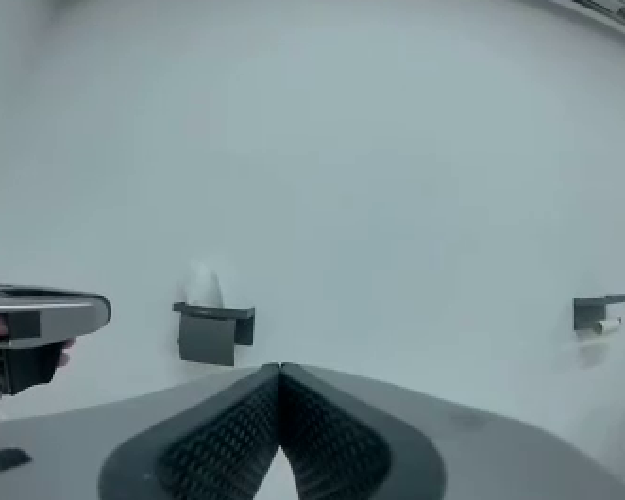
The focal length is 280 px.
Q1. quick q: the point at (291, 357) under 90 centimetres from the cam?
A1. yes

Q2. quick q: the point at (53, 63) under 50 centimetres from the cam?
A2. no

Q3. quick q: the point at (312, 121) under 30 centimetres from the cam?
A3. no

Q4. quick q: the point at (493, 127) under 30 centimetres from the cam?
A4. no

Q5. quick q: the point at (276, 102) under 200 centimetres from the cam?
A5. yes

